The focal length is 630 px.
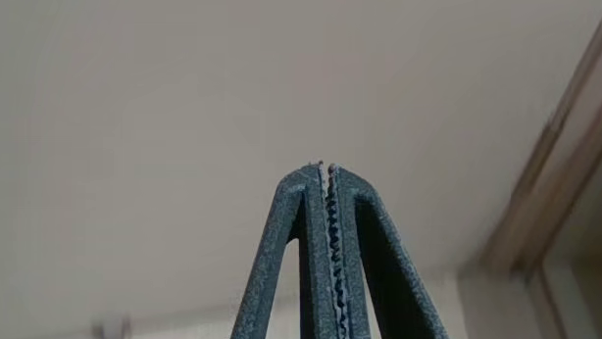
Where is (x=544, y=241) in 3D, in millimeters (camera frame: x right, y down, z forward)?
(385, 116, 1015)

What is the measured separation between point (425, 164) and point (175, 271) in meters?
0.357

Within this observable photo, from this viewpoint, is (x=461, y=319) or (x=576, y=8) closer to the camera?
(x=576, y=8)

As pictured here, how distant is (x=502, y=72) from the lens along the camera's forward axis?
0.762 meters

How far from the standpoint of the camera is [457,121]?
798mm

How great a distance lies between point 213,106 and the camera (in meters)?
0.677

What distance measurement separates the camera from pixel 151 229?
765 mm

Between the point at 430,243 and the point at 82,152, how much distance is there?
0.534m

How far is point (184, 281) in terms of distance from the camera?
33.30 inches

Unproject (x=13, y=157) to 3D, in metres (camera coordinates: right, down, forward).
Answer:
(-0.299, -0.013, 0.643)

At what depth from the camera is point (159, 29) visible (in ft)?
1.978

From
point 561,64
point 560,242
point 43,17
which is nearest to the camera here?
point 43,17

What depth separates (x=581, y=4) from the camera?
2.375 ft

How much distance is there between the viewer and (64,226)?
72.2 cm

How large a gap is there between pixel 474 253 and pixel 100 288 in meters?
0.578

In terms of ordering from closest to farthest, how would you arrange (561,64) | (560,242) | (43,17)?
(43,17) < (561,64) < (560,242)

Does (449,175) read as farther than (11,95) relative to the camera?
Yes

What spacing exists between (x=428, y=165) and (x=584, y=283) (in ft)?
1.265

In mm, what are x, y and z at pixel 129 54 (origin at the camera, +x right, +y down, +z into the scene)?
(-165, -110, 610)

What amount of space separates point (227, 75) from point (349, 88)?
0.140 metres

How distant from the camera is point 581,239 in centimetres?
100.8

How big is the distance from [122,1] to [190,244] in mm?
337

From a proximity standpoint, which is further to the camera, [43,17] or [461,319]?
[461,319]
